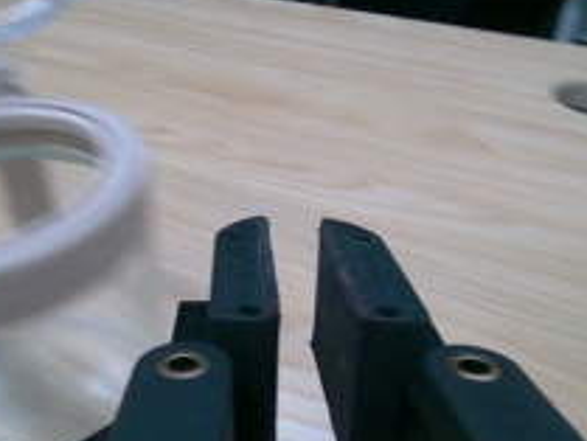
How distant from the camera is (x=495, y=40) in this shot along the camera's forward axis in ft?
1.50

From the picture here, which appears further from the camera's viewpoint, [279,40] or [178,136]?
[279,40]

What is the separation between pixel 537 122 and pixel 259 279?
0.31 metres

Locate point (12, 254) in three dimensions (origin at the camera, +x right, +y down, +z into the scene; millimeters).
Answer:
(-54, 7, 114)

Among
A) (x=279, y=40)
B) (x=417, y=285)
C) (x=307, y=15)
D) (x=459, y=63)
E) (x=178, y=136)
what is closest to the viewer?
(x=417, y=285)

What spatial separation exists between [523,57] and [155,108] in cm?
25.2

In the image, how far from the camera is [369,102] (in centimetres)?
37.6

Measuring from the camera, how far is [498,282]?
249 millimetres

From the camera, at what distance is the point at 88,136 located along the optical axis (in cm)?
15.7

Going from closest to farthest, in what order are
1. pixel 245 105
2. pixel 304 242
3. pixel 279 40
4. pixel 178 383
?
pixel 178 383
pixel 304 242
pixel 245 105
pixel 279 40

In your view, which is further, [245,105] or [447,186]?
[245,105]

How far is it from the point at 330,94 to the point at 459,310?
0.19 meters

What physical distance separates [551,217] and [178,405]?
0.26 metres

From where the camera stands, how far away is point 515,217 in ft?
0.94

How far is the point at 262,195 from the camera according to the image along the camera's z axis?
0.29m

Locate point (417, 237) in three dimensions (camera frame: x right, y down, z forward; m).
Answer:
(0.053, 0.008, 0.271)

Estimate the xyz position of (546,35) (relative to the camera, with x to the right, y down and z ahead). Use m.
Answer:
(0.644, -0.473, 1.642)

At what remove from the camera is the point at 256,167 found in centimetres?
31.6

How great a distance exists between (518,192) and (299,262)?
11.8cm

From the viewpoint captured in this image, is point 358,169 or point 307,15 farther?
point 307,15

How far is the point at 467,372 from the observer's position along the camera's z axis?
71mm

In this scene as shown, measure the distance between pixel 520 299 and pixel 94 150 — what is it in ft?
0.56

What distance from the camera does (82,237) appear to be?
122mm
